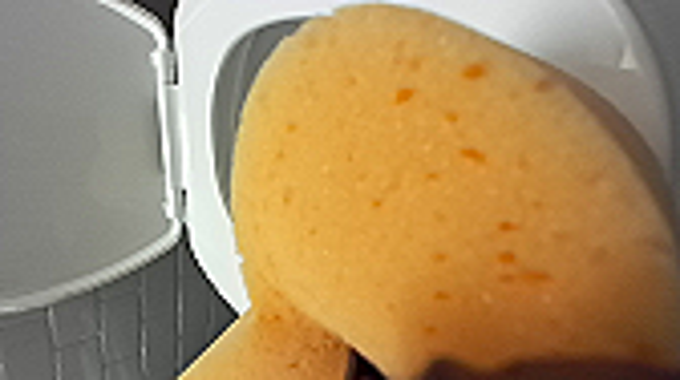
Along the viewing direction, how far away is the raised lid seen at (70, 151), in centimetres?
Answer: About 41.7 centimetres.
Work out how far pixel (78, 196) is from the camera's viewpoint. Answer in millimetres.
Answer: Roughly 421 millimetres from the viewpoint.
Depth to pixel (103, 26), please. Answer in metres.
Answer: The camera is 0.410 metres from pixel (103, 26).
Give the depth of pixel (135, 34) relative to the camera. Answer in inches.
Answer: 16.5 inches.
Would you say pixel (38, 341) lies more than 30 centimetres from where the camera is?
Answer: Yes.
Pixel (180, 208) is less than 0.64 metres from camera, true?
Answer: Yes.
